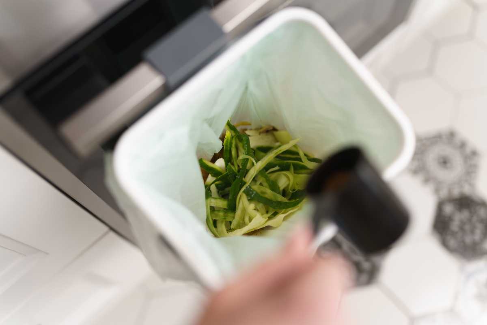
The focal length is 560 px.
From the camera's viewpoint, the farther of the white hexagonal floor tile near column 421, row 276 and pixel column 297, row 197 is the white hexagonal floor tile near column 421, row 276.
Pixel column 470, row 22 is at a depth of 1.409 meters.
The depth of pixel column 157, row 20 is 0.657 meters.
